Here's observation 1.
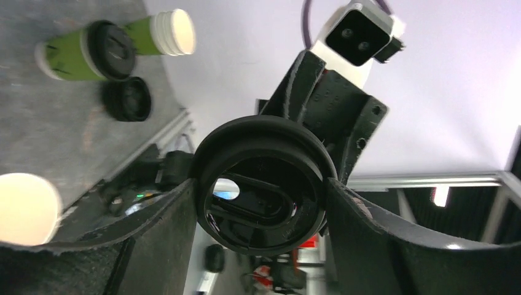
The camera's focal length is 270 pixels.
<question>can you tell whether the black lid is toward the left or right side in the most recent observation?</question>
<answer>left</answer>
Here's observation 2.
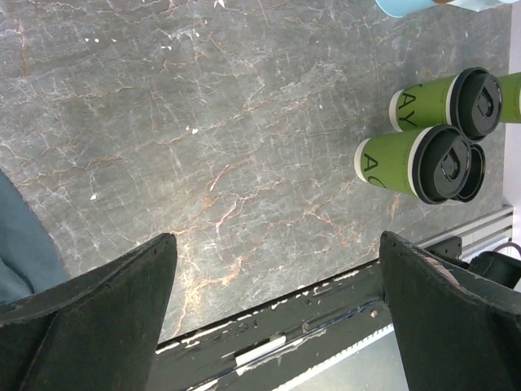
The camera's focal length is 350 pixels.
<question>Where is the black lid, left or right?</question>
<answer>right</answer>
